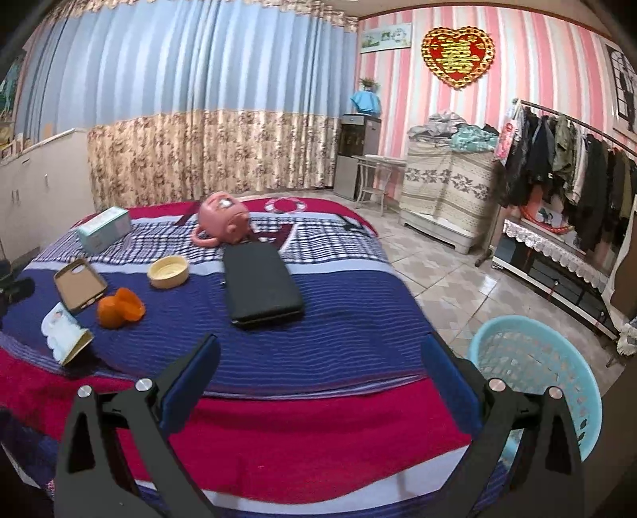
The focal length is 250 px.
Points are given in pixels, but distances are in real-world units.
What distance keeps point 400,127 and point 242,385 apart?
111.69 inches

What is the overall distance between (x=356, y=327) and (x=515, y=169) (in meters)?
1.683

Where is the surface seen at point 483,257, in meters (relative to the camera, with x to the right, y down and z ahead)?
(1.315, -0.035, 1.642)

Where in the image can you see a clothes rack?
(565, 159)

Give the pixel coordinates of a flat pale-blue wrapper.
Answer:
(64, 332)

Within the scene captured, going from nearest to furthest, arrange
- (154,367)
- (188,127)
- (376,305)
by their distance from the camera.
(154,367)
(376,305)
(188,127)

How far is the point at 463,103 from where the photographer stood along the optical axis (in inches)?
65.63

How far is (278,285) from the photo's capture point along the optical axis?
0.888 feet

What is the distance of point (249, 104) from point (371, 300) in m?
2.547

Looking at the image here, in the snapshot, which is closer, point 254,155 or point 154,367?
point 154,367

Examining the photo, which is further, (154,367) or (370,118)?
(370,118)

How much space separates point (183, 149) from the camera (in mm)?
1896

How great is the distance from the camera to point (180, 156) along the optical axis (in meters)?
1.909

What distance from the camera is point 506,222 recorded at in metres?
1.416

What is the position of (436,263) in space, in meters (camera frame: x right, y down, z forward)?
(0.792, 0.014, 1.526)

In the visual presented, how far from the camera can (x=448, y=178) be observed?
1645 mm

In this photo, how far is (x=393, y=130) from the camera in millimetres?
2404

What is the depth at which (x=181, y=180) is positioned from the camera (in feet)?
6.650

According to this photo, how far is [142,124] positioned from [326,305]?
2405 millimetres

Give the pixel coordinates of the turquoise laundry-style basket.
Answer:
(557, 366)
